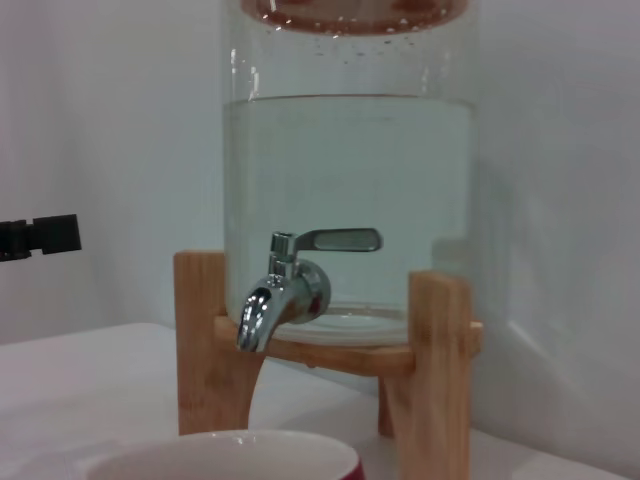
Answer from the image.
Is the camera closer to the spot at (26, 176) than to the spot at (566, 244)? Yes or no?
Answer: No
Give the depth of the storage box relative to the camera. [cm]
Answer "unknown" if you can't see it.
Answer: unknown
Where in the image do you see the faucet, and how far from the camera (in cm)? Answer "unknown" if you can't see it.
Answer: (285, 292), 29.0 centimetres
